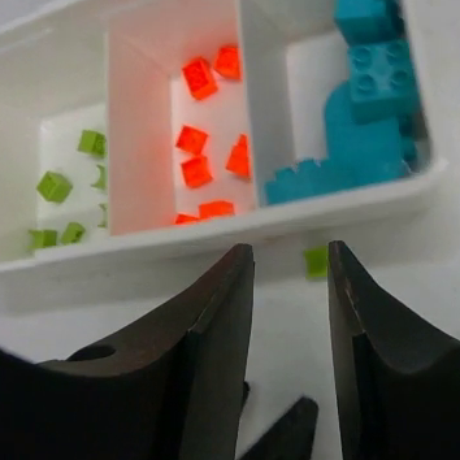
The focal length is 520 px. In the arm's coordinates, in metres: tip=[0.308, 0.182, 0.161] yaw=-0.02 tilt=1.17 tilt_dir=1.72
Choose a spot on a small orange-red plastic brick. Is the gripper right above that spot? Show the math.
Small orange-red plastic brick: pixel (199, 79)
Spot straight below the gripper: (399, 285)
Offset right in the picture ≈ -0.117 m
Offset up in the picture ≈ 0.134 m
Picture right, in the arm's axes = (cos(yaw), sin(yaw)) = (cos(-0.02), sin(-0.02)) = (1.000, -0.020)
Picture up, in the arm's axes = (-sin(yaw), cos(yaw)) = (0.020, 1.000)
Move = offset right × picture right + offset up × picture up = -0.117 × (1.000, -0.020) + 0.134 × (0.020, 1.000) = (-0.114, 0.136) m
Goal = tip + move = (0.308, 0.182) + (-0.114, 0.136) = (0.194, 0.318) m
Distance to move = √((-0.114)² + 0.136²) = 0.177 m
Lined up (within 0.02 m)? 0.177 ≥ 0.02, so no
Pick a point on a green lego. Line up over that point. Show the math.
Green lego: pixel (55, 189)
Spot straight below the gripper: (399, 285)
Offset right in the picture ≈ -0.233 m
Offset up in the picture ≈ 0.073 m
Picture right, in the arm's axes = (cos(yaw), sin(yaw)) = (cos(-0.02), sin(-0.02)) = (1.000, -0.020)
Picture up, in the arm's axes = (-sin(yaw), cos(yaw)) = (0.020, 1.000)
Move = offset right × picture right + offset up × picture up = -0.233 × (1.000, -0.020) + 0.073 × (0.020, 1.000) = (-0.232, 0.078) m
Goal = tip + move = (0.308, 0.182) + (-0.232, 0.078) = (0.076, 0.260) m
Distance to move = √((-0.232)² + 0.078²) = 0.245 m
Lined up before the move (within 0.02 m)? 0.245 ≥ 0.02, so no
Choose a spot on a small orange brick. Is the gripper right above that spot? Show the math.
Small orange brick: pixel (225, 65)
Spot straight below the gripper: (399, 285)
Offset right in the picture ≈ -0.096 m
Offset up in the picture ≈ 0.137 m
Picture right, in the arm's axes = (cos(yaw), sin(yaw)) = (cos(-0.02), sin(-0.02)) = (1.000, -0.020)
Picture up, in the arm's axes = (-sin(yaw), cos(yaw)) = (0.020, 1.000)
Move = offset right × picture right + offset up × picture up = -0.096 × (1.000, -0.020) + 0.137 × (0.020, 1.000) = (-0.093, 0.139) m
Goal = tip + move = (0.308, 0.182) + (-0.093, 0.139) = (0.215, 0.321) m
Distance to move = √((-0.093)² + 0.139²) = 0.167 m
Lined up (within 0.02 m)? 0.167 ≥ 0.02, so no
